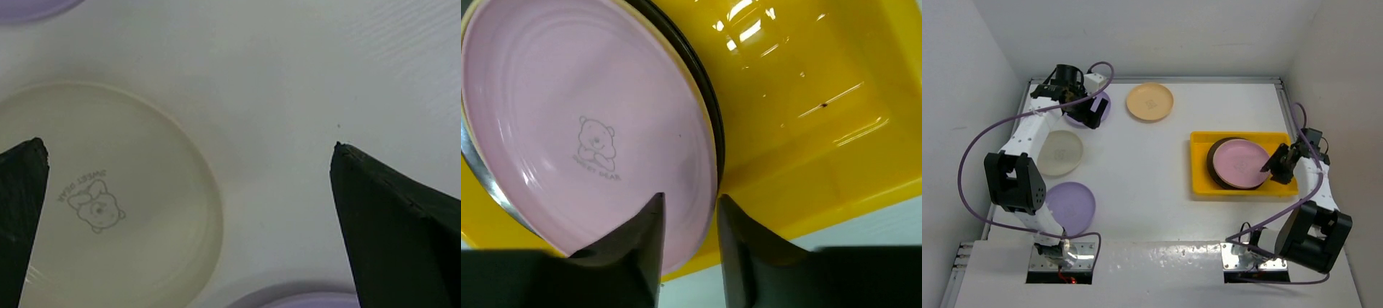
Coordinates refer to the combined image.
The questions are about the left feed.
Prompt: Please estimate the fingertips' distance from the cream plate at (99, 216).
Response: Around 22.4 centimeters to the cream plate at (99, 216).

